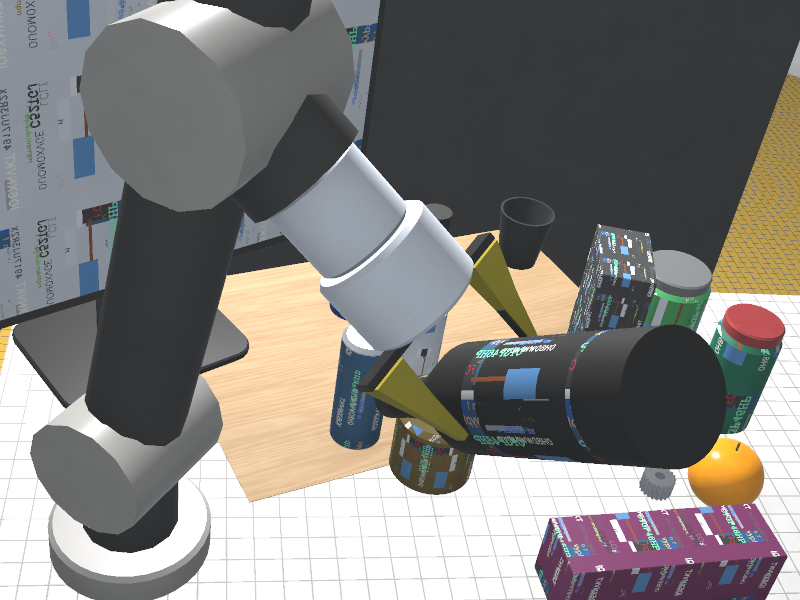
<question>please estimate depth for the jar @ (746, 358)
Answer in inches.</question>
<answer>around 45.0 in</answer>
<question>If I'm looking through this camera, how far away is the box @ (661, 555)? Answer in inches.</question>
<answer>around 37.8 in</answer>
<question>When you look at this picture and think about how far things are from the camera, which would you say is nearer, the can @ (350, 404) or the cup @ (522, 236)?</question>
<answer>the can</answer>
<question>From where this photo was taken, how far away is pixel (58, 501)? Answer in inches.</question>
<answer>around 35.0 in</answer>
<question>In the actual world, the cup @ (522, 236) is how far from the box @ (661, 555)? Answer in inches.</question>
<answer>around 21.1 in</answer>
<question>Depth ordering question: pixel (271, 12) in front of pixel (551, 190) relative to the camera?</question>
<answer>yes</answer>
<question>What distance is pixel (501, 152) from the camera at? Answer in inches.</question>
<answer>around 64.9 in</answer>
